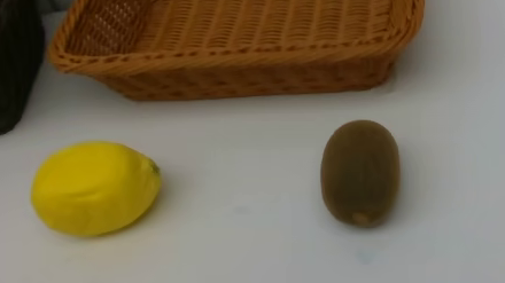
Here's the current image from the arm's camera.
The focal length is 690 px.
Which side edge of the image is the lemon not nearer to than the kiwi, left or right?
right
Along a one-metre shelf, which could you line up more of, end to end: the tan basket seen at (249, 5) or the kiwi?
the kiwi
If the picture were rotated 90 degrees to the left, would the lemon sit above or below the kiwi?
below
